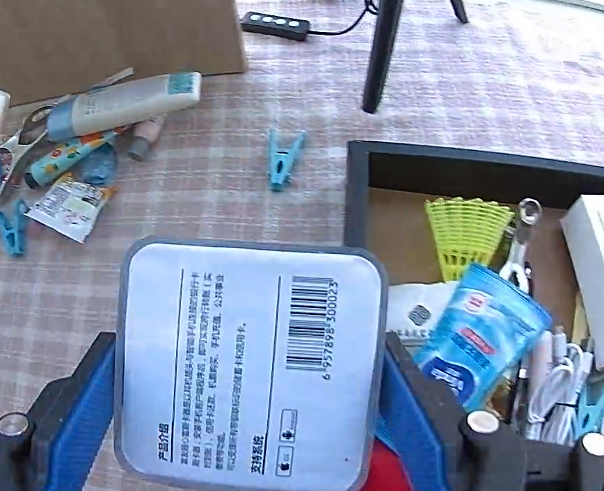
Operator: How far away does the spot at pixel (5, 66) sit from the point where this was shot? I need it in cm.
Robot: around 29.3 centimeters
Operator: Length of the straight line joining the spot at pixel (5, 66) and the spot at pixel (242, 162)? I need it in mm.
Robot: around 242 millimeters
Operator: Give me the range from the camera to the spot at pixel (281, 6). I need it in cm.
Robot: around 39.6 centimeters
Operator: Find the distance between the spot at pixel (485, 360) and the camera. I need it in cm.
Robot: around 22.4 centimeters
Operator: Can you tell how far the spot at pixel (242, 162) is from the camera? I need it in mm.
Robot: around 335 millimeters
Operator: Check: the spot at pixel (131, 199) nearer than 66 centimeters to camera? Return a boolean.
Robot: true
